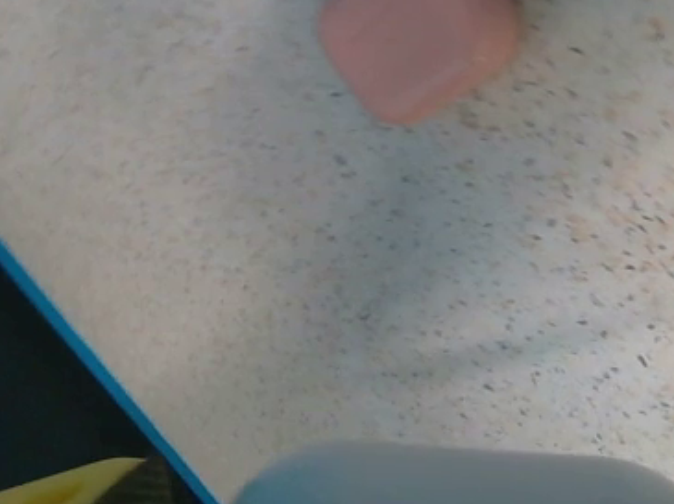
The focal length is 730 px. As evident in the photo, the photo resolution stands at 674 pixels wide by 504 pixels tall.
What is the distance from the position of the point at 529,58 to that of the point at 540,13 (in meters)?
0.013

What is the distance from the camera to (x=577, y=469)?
8.2 cm

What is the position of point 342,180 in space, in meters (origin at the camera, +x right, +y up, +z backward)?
(0.003, 0.027, -0.270)

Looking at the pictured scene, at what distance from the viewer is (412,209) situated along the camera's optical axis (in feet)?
0.829

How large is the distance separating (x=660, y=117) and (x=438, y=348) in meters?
0.142

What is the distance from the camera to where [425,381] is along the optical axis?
30.7 centimetres

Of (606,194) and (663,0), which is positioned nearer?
(663,0)

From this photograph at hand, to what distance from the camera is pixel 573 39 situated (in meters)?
0.177

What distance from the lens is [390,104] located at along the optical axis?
205 mm

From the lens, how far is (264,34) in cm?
25.4

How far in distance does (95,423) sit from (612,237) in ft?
1.811

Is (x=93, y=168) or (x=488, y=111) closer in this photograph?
(x=488, y=111)

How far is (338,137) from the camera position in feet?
0.846

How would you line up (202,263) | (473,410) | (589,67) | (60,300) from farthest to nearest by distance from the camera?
(60,300) → (202,263) → (473,410) → (589,67)

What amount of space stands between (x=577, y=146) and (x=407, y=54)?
0.053 meters

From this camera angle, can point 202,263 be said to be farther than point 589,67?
Yes

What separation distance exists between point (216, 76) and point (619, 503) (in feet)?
0.795

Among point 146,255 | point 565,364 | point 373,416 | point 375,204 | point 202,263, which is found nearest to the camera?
point 565,364

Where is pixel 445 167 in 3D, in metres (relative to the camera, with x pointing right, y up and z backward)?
(0.035, 0.028, -0.231)

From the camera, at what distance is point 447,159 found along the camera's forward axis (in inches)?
8.99

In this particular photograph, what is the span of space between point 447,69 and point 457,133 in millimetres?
38

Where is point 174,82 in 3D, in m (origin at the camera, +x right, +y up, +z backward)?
(-0.067, 0.071, -0.308)

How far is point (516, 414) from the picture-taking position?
0.278 metres
